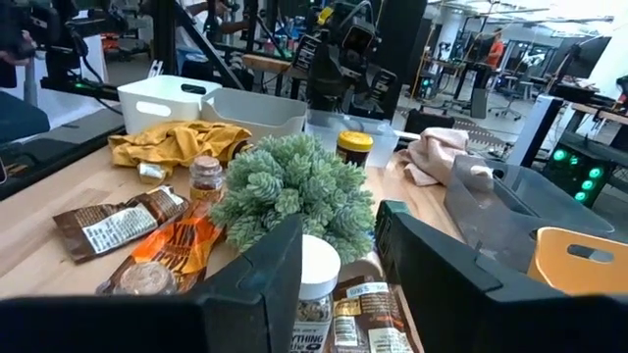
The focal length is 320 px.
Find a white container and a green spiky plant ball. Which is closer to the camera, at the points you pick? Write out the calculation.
White container: pixel (269, 114), depth ~ 70.0 cm
Green spiky plant ball: pixel (290, 177), depth ~ 25.8 cm
Depths: 25.8 < 70.0
Closer to the camera: green spiky plant ball
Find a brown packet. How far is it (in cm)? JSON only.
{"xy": [99, 226], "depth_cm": 33.2}
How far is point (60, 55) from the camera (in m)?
0.72
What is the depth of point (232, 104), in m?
0.69
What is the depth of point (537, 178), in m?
0.52
